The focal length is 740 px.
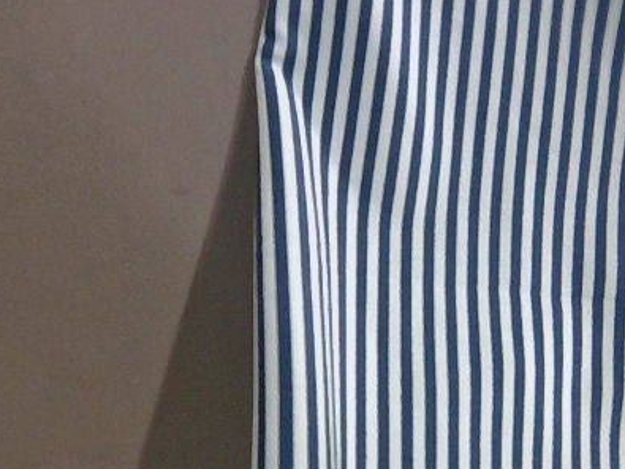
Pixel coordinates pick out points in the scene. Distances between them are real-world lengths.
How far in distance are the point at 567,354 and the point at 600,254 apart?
0.030 metres

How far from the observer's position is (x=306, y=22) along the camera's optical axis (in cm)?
19.9

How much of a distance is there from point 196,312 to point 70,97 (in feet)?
0.212

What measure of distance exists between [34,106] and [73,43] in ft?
0.063

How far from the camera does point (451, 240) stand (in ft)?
0.682

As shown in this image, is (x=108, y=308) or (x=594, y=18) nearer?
(x=108, y=308)

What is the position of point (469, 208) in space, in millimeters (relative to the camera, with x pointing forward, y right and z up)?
(209, 43, 7)

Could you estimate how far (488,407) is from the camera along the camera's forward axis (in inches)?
8.19

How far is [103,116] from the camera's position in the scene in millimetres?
191

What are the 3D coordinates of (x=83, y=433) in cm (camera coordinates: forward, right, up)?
(18.9, -6.1, -5.3)

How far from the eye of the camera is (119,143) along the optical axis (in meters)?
0.191

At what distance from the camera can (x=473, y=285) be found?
209 mm

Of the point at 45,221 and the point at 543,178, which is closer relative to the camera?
the point at 45,221

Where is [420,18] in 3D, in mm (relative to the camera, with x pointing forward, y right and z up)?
(205, 29, 58)

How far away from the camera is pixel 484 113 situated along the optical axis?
8.28 inches

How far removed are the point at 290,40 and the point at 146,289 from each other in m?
0.076

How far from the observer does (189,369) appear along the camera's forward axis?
0.194 meters

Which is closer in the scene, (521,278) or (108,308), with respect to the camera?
(108,308)

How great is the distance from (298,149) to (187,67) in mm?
36

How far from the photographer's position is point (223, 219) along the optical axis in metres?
0.196

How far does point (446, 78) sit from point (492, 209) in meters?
0.038
